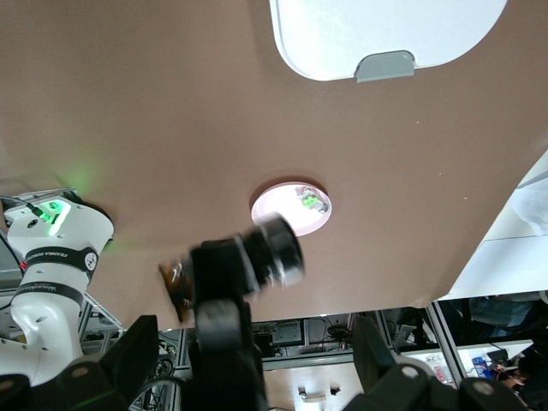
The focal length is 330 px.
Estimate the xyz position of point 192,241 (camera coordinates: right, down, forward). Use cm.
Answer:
(-21.4, 8.1, 84.2)

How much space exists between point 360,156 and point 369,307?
0.748 metres

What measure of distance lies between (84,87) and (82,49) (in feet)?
0.210

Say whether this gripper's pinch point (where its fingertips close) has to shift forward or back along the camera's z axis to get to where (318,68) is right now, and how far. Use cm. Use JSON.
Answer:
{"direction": "forward", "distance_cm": 20.0}

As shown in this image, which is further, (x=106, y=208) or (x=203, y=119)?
(x=106, y=208)

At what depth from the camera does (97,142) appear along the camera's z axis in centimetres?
59.9

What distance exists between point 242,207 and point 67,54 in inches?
16.66

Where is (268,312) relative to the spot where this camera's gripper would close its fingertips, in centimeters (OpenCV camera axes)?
(-1.9, 30.7, 102.5)

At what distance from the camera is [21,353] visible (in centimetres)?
51.8

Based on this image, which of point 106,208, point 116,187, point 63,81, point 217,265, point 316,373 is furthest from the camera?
point 316,373

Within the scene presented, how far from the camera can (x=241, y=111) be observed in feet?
1.877

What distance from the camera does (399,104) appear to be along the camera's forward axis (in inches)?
22.85

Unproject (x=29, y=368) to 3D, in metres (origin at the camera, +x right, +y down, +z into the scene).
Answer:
(-0.390, 0.252, 0.520)

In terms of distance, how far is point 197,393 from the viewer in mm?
253

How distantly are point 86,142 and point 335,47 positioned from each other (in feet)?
1.572

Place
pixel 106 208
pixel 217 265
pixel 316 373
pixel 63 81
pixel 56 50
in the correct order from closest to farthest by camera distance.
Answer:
1. pixel 217 265
2. pixel 56 50
3. pixel 63 81
4. pixel 106 208
5. pixel 316 373

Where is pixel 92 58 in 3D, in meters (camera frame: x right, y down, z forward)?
(-0.272, -0.223, 0.488)

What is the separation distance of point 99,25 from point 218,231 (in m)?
0.489

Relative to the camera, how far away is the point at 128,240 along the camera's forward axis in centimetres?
82.2

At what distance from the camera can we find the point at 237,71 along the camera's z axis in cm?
51.7

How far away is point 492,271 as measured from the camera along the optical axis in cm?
109.3

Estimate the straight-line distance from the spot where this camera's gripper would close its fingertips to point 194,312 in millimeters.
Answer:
142

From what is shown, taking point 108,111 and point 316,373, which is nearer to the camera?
point 108,111

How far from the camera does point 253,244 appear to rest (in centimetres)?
33.0

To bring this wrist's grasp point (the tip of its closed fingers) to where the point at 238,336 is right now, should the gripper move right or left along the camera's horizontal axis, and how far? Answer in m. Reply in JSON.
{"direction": "left", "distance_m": 0.021}

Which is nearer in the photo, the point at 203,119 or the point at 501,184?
the point at 203,119

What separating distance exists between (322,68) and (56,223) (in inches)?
24.07
